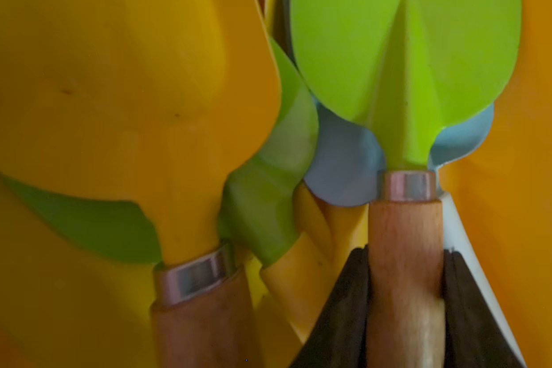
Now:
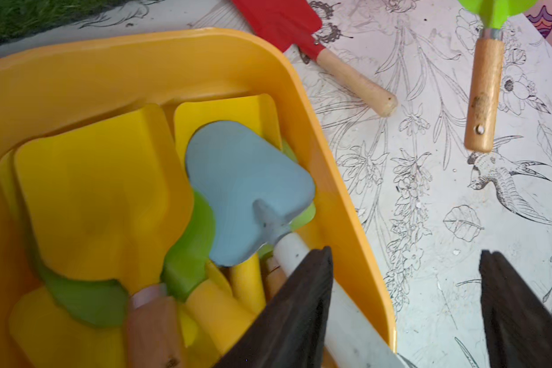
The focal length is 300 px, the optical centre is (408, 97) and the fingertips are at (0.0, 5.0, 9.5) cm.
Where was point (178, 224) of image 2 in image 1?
[252, 133]
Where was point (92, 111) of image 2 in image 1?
out of view
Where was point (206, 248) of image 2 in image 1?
[298, 158]
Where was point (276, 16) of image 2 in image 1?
out of view
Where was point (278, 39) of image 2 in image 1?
out of view
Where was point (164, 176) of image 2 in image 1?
[215, 8]
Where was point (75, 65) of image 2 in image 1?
out of view
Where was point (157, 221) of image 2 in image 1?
[205, 103]
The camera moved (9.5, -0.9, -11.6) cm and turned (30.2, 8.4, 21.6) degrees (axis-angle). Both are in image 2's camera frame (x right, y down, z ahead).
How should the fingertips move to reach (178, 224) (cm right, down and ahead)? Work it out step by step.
Match in image 1: (252, 133)
Lens distortion: small
Without the rotation = (252, 133) rotated by (-30.2, -8.4, -21.6) degrees = (199, 439)
Disparity in y = 439 - 224 = 215 px
Pixels from centre = 439 - 97 = 342 px
Depth = (focal length · move down - pixels from centre · move ahead) / disparity = (300 · (-0.9) - 342 · (-11.6)) / 215 = (-270 - (-3967.2)) / 215 = 3697.2 / 215 = 17.2 cm
Right of the camera ≈ -13.2 cm
Down from the camera ≈ 6.9 cm
Offset = (right, down, depth) - fingertips = (-13.2, 6.9, 17.2) - (0.0, 5.0, 9.5) = (-13.2, 1.9, 7.7) cm
Between the fingers? no
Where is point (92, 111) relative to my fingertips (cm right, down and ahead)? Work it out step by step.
Match in image 1: out of view, so can't triangulate
Estimated depth ≈ 18.8 cm
Right of the camera = (x - centre x) · depth / focal length = (92 - 408) · 18.8 / 300 = -19.8 cm
Down from the camera = (y - centre y) · depth / focal length = (111 - 97) · 18.8 / 300 = 0.9 cm
Offset = (right, down, depth) - fingertips = (-19.8, 0.9, 18.8) - (0.0, 5.0, 9.5) = (-19.8, -4.1, 9.3) cm
Between the fingers? no
